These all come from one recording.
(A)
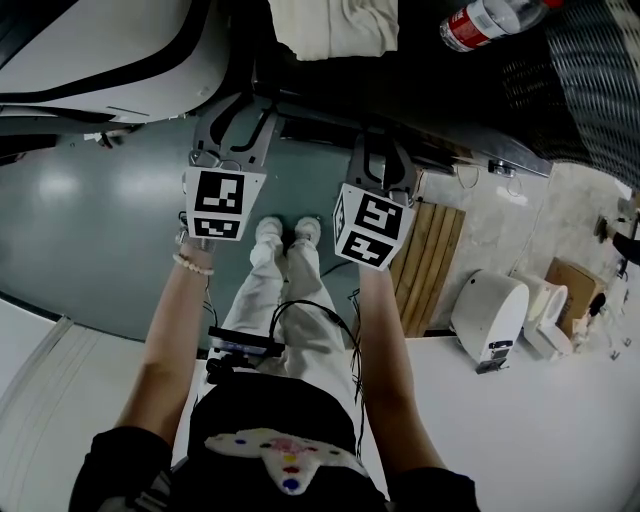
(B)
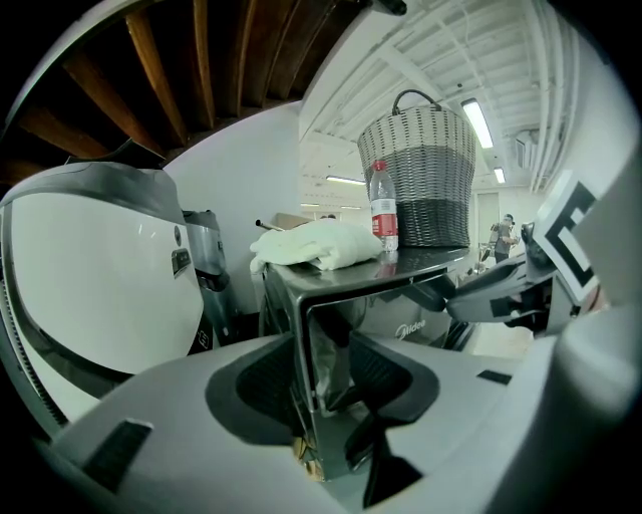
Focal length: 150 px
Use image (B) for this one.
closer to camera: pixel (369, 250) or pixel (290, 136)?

pixel (369, 250)

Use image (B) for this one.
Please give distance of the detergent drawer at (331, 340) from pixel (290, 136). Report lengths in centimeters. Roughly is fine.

about 193 centimetres

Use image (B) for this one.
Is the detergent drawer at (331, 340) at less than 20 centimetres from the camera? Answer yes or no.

yes

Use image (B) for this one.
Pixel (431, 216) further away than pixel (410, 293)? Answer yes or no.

yes

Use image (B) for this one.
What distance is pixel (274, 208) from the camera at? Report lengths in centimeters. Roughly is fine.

about 148 centimetres

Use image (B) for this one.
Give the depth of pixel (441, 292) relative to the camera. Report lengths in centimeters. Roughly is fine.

about 15 centimetres

